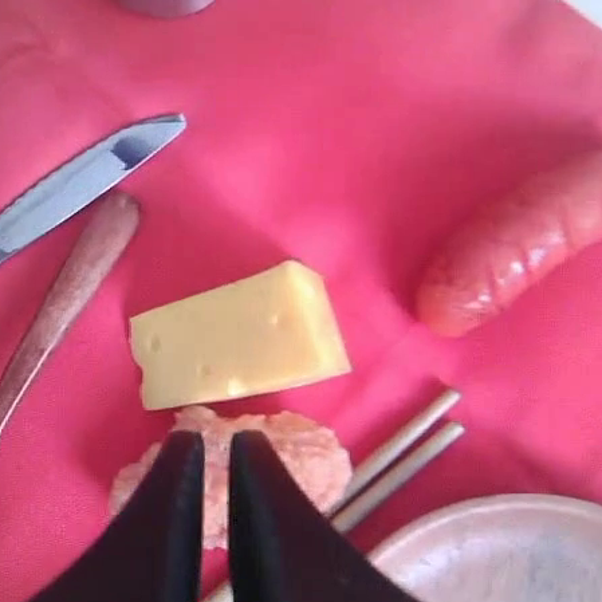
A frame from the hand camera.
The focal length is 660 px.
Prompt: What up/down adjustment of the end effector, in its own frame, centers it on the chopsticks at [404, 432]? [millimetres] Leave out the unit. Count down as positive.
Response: 45

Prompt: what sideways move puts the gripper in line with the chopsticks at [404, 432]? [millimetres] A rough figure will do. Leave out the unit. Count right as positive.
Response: 62

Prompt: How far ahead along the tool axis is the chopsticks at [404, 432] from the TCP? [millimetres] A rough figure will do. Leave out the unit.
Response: 87

